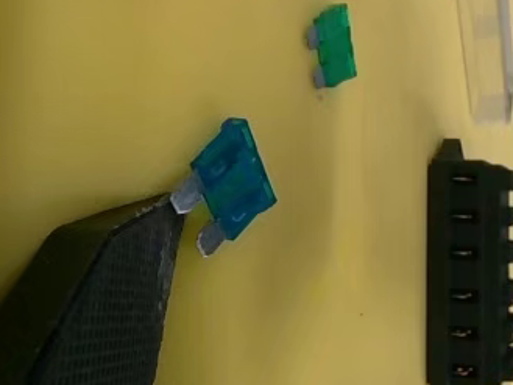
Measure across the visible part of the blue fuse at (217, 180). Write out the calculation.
Physical span ≈ 1.4 cm
Endpoints: (197, 157), (251, 217)
Apparent span = √((251 - 197)² + (217 - 157)²) = 81 px
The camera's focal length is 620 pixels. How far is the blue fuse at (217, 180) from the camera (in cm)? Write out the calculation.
Distance from the camera = focal length · physical span / apparent span = 620 · 1.4 / 81 = 10.7 cm
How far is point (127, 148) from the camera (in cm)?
9.0
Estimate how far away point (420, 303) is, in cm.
23.7
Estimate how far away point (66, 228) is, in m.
0.07
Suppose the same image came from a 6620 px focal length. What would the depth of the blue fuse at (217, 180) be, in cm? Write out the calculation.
Distance from the camera = focal length · physical span / apparent span = 6620 · 1.4 / 81 = 114.4 cm
